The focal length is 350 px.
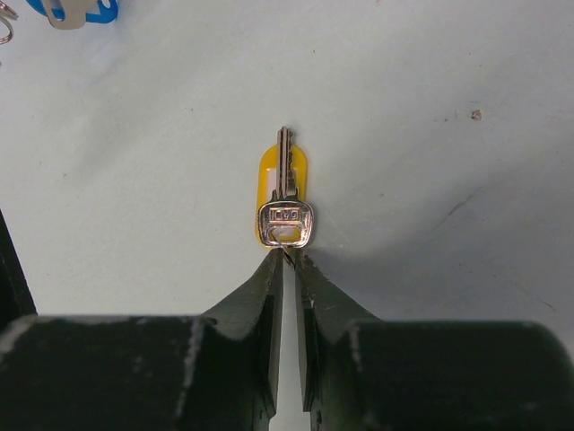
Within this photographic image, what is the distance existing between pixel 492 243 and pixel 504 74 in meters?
0.06

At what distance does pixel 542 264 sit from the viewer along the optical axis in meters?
0.12

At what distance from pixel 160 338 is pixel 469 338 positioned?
0.03m

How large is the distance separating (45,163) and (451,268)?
9.19 inches

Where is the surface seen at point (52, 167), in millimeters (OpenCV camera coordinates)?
(-146, -31, 211)

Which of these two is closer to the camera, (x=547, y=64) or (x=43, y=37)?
(x=547, y=64)

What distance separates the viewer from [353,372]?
0.04 meters

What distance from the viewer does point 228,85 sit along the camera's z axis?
172 millimetres

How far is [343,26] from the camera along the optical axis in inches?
6.04

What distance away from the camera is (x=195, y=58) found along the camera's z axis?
0.593 ft

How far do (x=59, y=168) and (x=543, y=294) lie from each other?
0.821 feet

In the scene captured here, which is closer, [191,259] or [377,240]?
[377,240]

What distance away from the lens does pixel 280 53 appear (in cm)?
16.3

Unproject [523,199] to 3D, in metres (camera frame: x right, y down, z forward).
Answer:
(0.083, -0.006, 0.124)

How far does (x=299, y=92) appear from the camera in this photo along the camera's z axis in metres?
0.16

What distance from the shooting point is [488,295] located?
0.13m

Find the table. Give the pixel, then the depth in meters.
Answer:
[448,180], 0.133 meters
